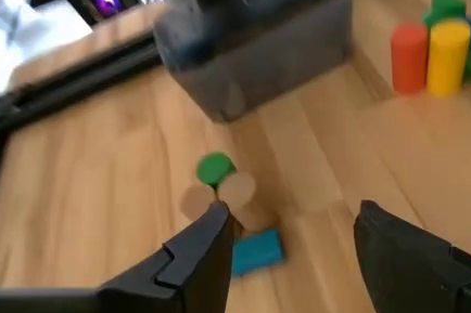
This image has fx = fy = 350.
For the blue block at 257,252 to end up where the tan cylinder at 239,190 is, the camera-frame move is 14 millimeters to the left, 50 millimeters up and 0 millimeters back.
The way the blue block at 257,252 must go, vertically in the frame, to land at the green cylinder at 216,167 is up.
